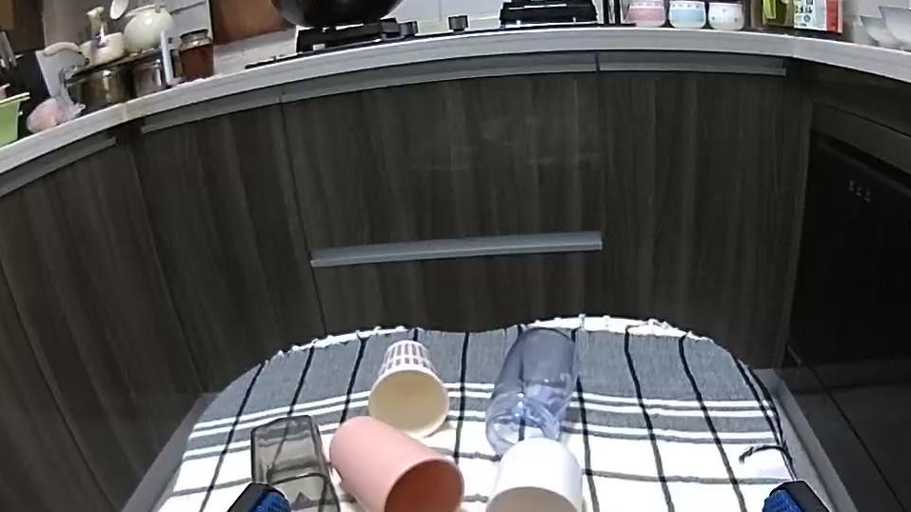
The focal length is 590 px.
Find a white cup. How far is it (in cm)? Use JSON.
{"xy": [535, 500], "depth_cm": 39.0}
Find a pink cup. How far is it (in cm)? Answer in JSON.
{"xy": [424, 491], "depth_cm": 43.9}
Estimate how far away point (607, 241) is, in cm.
113.1
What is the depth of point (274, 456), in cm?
46.7
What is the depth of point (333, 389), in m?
0.61
